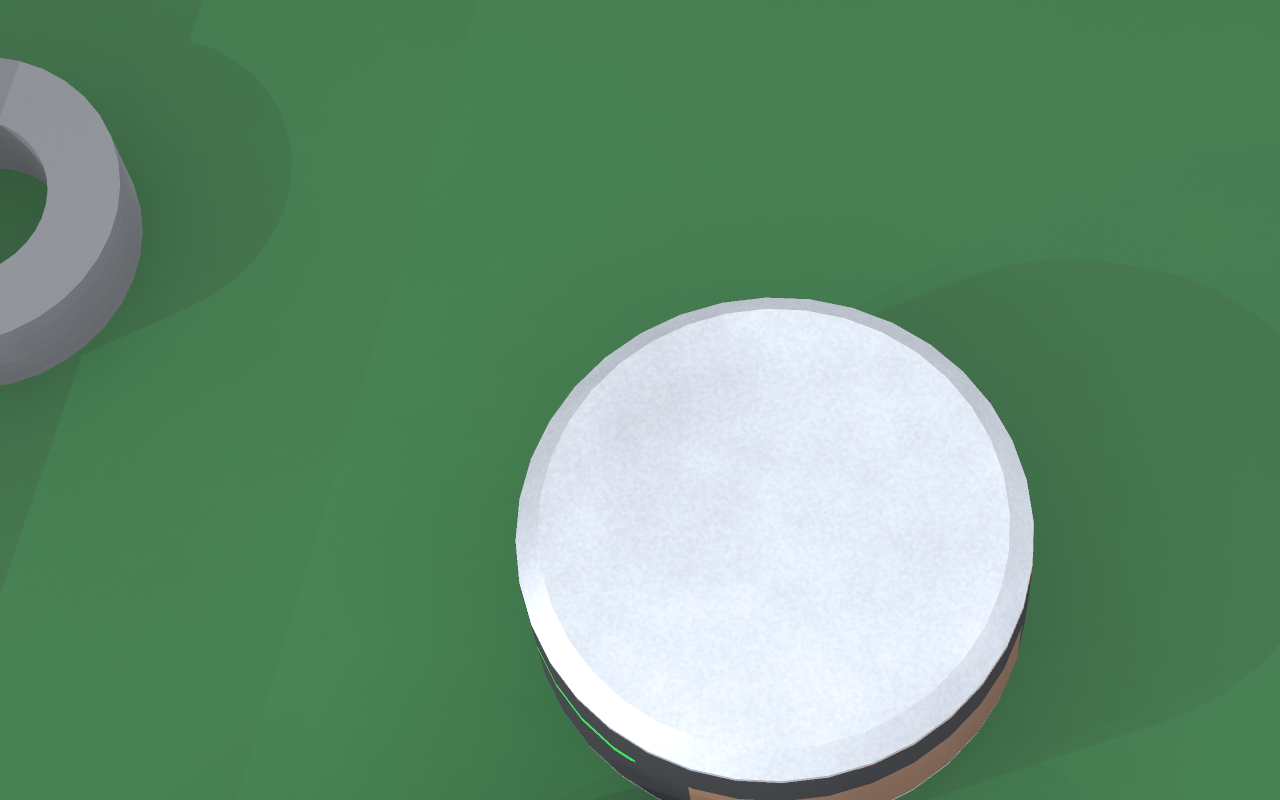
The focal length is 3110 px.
Relative to the camera, point (207, 713) sits at a depth of 53.7 cm.
Point (969, 387) sits 51.7 cm from the camera.
The straight-line distance between point (632, 567) and the can @ (776, 555) is 2.3 cm.
The estimated depth of the can @ (776, 555) from the camera is 50.4 cm.
From where the picture was taken, point (1226, 262) is about 55.9 cm away.
